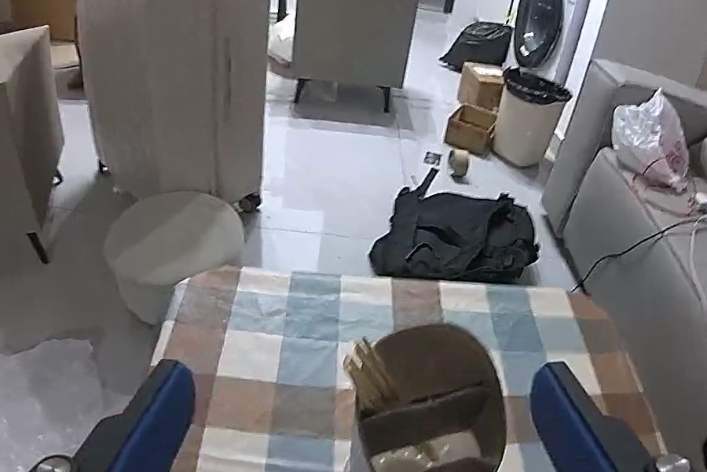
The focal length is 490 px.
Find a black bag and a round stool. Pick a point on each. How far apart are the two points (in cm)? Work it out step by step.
Black bag: pixel (450, 237), depth ~ 114.4 cm
Round stool: pixel (171, 237), depth ~ 86.4 cm
Offset across the image ~ 56.9 cm
Depth offset = 114.4 - 86.4 = 28.0 cm
Straight-line distance = sqrt(offset across the image**2 + depth offset**2) = sqrt(56.9**2 + 28.0**2) = 63.4 cm
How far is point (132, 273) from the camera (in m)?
0.78
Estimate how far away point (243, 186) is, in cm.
115.1
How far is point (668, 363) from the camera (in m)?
0.73
